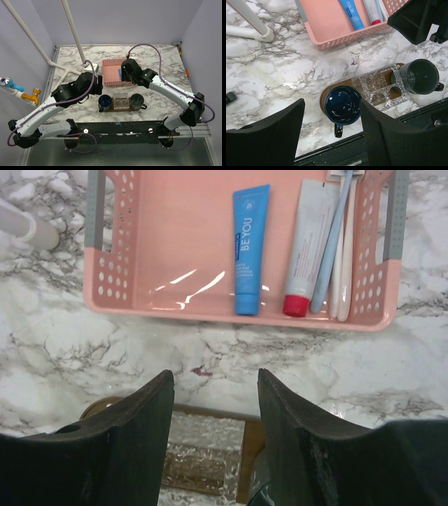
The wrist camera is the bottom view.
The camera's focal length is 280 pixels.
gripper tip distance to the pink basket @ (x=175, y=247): 9.6 in
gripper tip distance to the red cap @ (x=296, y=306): 7.0 in
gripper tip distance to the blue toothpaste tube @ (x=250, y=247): 8.0 in
